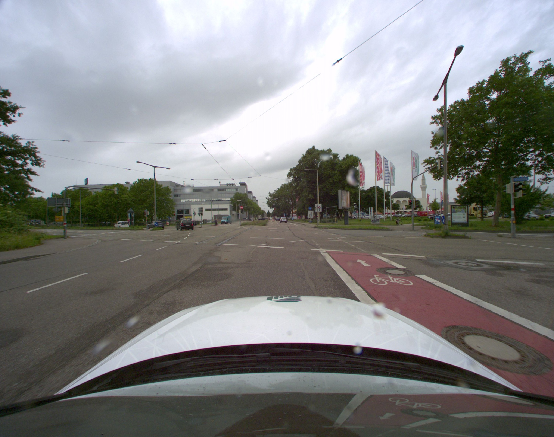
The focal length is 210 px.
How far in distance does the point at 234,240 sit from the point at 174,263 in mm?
7214

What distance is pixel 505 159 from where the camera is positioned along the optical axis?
61.9 ft

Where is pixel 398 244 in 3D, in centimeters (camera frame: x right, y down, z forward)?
(604, 140, 1068)

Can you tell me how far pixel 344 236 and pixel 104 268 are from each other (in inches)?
546

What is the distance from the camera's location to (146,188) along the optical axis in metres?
65.9

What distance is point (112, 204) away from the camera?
194 feet

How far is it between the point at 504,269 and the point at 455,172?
21.0 metres

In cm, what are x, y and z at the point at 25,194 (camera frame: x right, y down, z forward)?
(-3345, -301, 2720)

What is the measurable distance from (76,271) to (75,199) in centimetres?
9695

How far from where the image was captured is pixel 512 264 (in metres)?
6.23

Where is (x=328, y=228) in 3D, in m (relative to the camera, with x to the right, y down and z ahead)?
(6.06, 1.40, 26.58)

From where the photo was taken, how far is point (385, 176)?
3737 centimetres

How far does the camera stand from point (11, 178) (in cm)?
2532

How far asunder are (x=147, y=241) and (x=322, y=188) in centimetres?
4779

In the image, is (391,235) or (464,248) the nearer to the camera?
(464,248)

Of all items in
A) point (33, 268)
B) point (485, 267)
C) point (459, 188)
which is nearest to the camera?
point (485, 267)

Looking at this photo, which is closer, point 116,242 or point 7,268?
point 7,268

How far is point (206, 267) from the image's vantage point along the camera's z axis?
6.47 m

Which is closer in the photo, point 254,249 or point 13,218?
point 254,249

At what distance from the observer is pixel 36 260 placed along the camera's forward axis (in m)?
8.86

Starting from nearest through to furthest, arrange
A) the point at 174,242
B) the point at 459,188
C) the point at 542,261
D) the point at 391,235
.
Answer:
the point at 542,261 → the point at 174,242 → the point at 391,235 → the point at 459,188

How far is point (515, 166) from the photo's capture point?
784 inches

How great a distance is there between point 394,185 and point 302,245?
3659 centimetres
